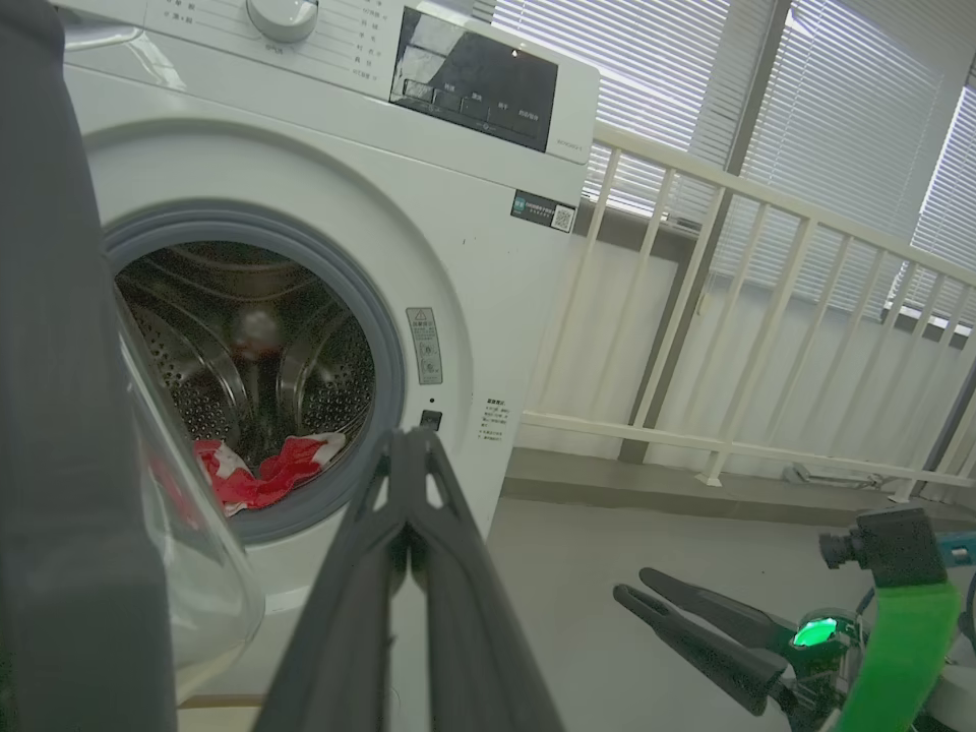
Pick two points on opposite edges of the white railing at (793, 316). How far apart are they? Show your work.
Physical span ≈ 81.4 cm
Endpoints: (749, 454), (828, 211)
Span in the image = √((828 − 749)² + (454 − 211)²) = 256 px
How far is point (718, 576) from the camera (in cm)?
126.3
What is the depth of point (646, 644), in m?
0.963
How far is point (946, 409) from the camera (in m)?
1.871
